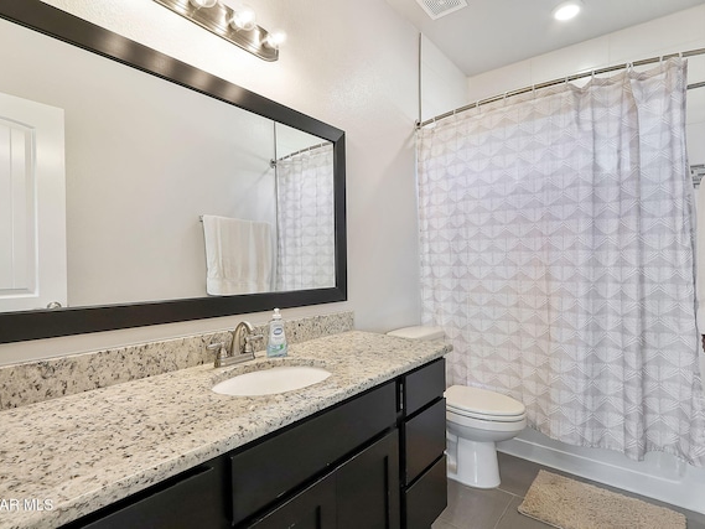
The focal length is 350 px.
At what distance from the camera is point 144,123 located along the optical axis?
111cm

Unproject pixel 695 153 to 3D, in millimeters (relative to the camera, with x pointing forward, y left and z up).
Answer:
(1992, -2000, 650)

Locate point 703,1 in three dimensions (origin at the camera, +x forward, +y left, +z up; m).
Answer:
(1.96, -2.01, 1.50)

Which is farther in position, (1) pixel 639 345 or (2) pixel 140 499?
(1) pixel 639 345

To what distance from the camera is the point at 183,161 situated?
120cm

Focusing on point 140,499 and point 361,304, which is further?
point 361,304

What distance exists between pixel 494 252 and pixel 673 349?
0.87 m

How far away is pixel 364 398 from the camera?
3.39 ft

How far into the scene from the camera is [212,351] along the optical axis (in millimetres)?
1218

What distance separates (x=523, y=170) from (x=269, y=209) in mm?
1335

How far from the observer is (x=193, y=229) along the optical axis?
122 centimetres

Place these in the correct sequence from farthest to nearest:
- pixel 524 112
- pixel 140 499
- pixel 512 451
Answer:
pixel 512 451 → pixel 524 112 → pixel 140 499

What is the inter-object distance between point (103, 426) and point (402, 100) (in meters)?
2.16

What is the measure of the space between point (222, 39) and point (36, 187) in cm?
79

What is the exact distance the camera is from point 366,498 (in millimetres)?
1027

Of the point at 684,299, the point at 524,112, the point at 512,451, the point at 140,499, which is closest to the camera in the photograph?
the point at 140,499

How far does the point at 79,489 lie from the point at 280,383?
708 mm

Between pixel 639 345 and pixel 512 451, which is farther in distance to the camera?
pixel 512 451

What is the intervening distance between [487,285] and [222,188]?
1.47 metres

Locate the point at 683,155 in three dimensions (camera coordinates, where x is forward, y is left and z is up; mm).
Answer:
(1462, -1413, 465)

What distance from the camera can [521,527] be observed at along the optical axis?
5.12ft

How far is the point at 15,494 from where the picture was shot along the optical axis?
0.52m

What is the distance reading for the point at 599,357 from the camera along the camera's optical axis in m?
1.66
